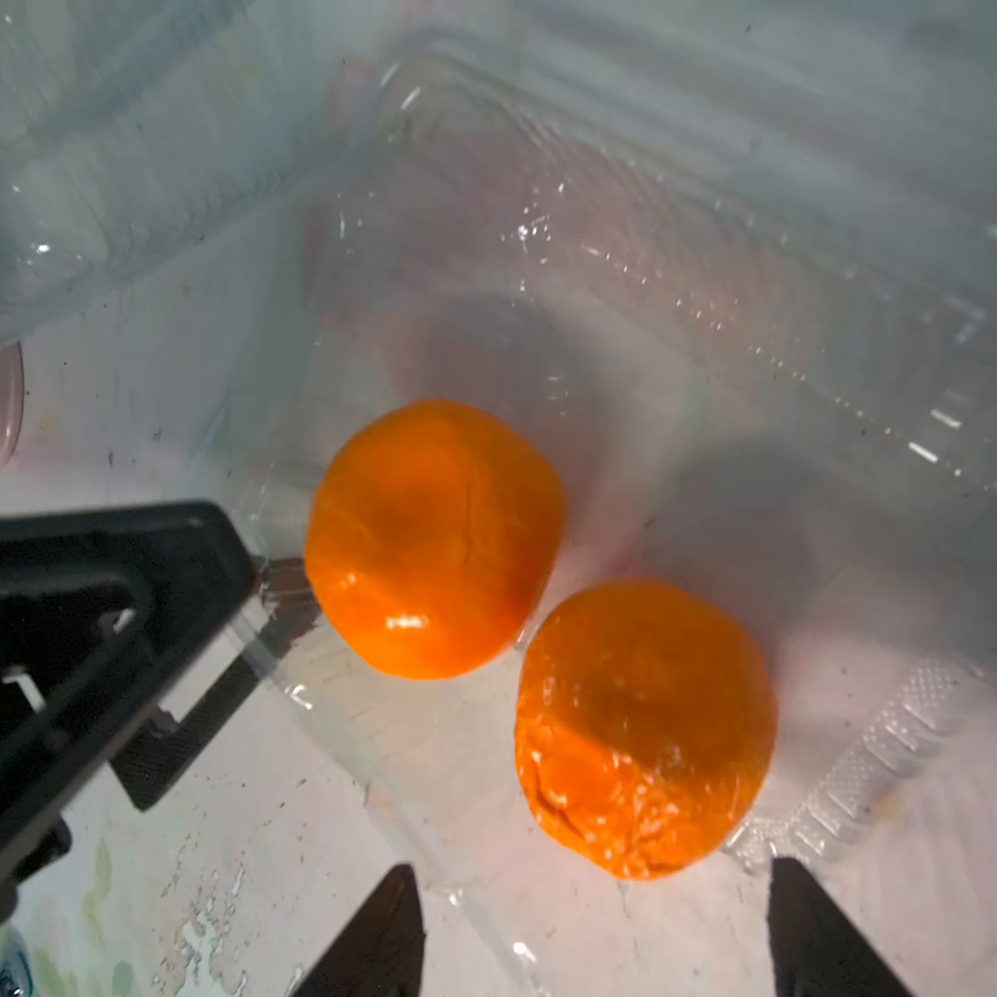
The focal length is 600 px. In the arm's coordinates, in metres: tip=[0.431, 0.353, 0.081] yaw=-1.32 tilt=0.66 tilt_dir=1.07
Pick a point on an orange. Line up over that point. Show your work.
Orange: at (644, 688)
Spot straight below the gripper: (623, 841)
Error right in the picture ~ 0.003 m
Error up in the picture ~ 0.026 m
Picture right, in the arm's axes = (cos(yaw), sin(yaw)) = (cos(-1.32), sin(-1.32)) = (0.248, -0.969)
Picture up, in the arm's axes = (-sin(yaw), cos(yaw)) = (0.969, 0.248)
Move = error right * picture right + error up * picture up = 0.003 * (0.248, -0.969) + 0.026 * (0.969, 0.248) = (0.026, 0.004) m
New position = tip + move = (0.431, 0.353) + (0.026, 0.004) = (0.457, 0.357) m
Distance to move = sqrt(0.026**2 + 0.004**2) = 0.026 m
Lined up before moving (within 0.02 m)? 0.026 >= 0.02, so no
